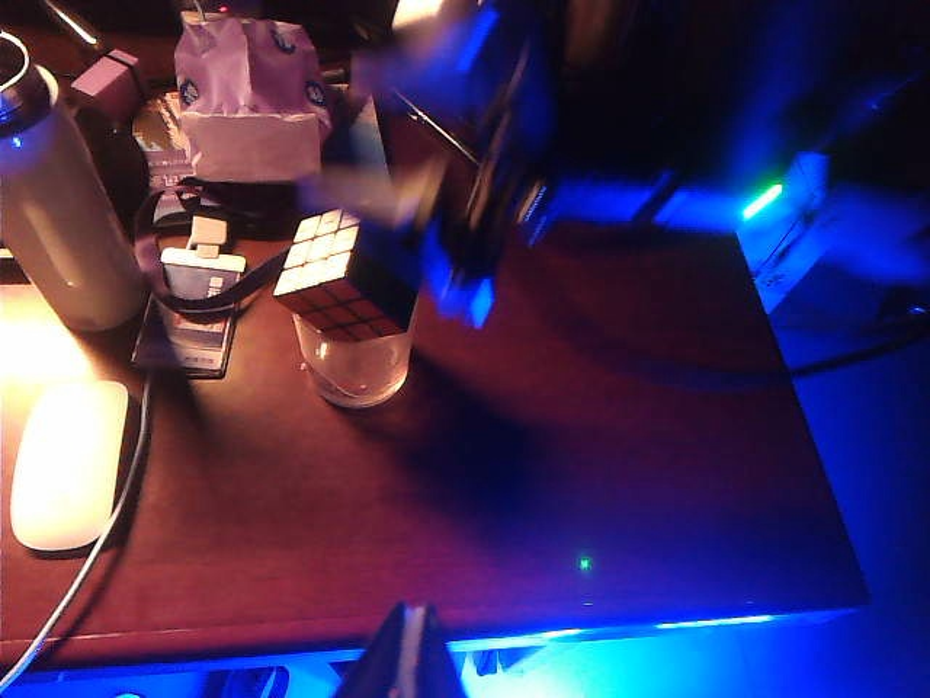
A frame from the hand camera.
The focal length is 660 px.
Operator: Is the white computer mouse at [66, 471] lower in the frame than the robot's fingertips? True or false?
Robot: False
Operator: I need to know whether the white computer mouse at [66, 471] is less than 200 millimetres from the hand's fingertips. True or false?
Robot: False
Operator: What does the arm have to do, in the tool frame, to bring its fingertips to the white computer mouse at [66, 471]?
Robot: 247 millimetres to the left; 184 millimetres down; 255 millimetres forward
